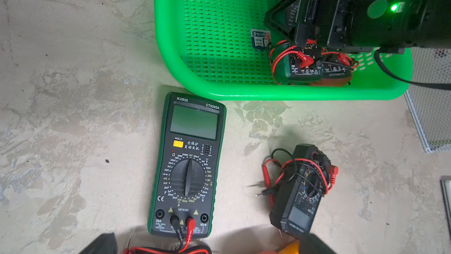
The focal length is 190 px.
<question>Looking at the picture, is the green-edged multimeter to the right or to the left of the fingertips?</question>
<answer>Left.</answer>
<question>If the camera-carrying gripper advances 44 cm, do the fingertips travel past the point even with the basket located at column 210, row 5? True or false?</question>
<answer>True.</answer>
<question>On the screen, which way vertically is the basket located at column 210, row 5 from the green-edged multimeter? Up or down?</question>
<answer>Up.</answer>
